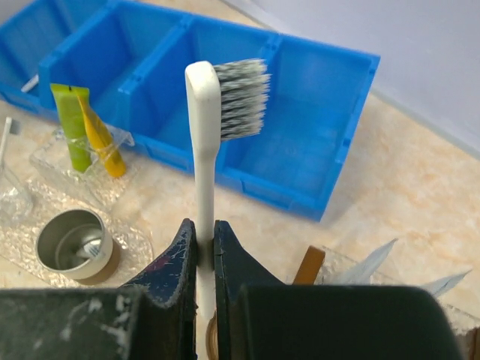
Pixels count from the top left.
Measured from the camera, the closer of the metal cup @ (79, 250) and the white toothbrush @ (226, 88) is the white toothbrush.
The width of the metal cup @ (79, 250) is 10 cm.
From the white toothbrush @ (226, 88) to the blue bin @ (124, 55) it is 61 cm.
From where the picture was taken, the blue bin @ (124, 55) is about 63 cm away.
